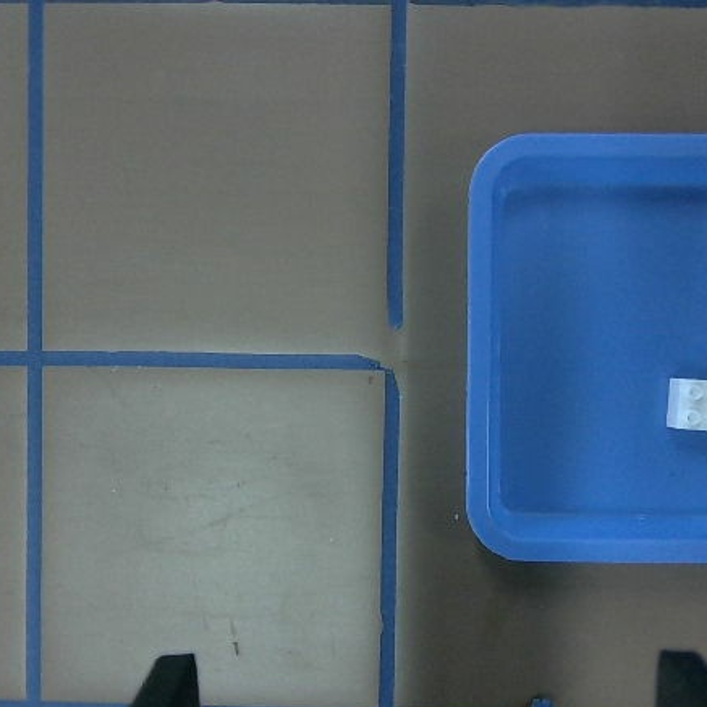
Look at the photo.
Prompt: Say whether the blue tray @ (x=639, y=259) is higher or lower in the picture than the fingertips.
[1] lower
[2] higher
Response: 2

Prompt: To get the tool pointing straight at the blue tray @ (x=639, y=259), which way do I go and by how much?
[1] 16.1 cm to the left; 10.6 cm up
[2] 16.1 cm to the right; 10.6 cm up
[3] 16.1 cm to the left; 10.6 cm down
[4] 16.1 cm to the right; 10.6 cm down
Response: 2

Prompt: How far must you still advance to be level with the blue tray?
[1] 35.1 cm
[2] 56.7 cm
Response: 1

